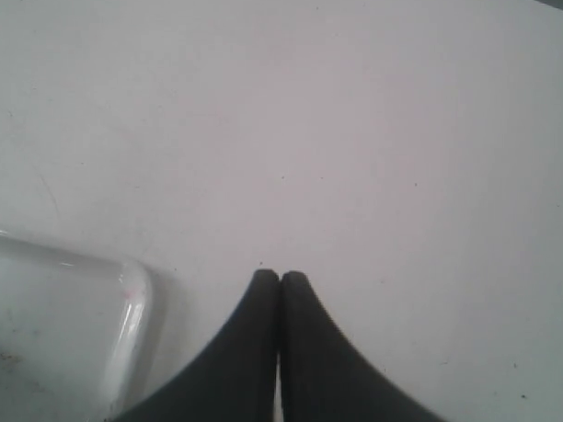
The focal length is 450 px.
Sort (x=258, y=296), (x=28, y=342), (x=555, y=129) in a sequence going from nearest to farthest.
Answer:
(x=258, y=296) < (x=28, y=342) < (x=555, y=129)

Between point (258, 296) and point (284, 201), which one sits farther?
point (284, 201)

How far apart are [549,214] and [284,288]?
320 millimetres

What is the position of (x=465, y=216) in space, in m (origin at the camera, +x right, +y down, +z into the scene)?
(0.140, 0.004, 0.347)

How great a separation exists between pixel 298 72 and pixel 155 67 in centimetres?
11.8

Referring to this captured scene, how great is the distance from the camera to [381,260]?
331 mm

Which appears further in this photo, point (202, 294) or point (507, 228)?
point (507, 228)

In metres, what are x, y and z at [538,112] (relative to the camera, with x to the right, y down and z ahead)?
(0.216, -0.083, 0.381)

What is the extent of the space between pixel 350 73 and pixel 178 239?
19.8cm

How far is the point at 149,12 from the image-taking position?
0.384 meters

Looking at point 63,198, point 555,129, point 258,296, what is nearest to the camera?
point 258,296

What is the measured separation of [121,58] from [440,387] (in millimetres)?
342

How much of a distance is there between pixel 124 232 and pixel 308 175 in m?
0.141

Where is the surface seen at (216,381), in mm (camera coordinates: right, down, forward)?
(-10, 26, 71)

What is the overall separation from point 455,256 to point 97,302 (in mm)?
253

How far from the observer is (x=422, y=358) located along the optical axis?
1.024 ft

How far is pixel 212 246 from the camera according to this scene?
325 mm

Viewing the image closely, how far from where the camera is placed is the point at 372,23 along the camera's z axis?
0.398 m

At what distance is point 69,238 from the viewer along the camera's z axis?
1.046 ft

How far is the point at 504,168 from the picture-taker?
1.188ft

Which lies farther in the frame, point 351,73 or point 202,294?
point 351,73

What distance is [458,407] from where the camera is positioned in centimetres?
30.4

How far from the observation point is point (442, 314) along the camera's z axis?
32.2 centimetres
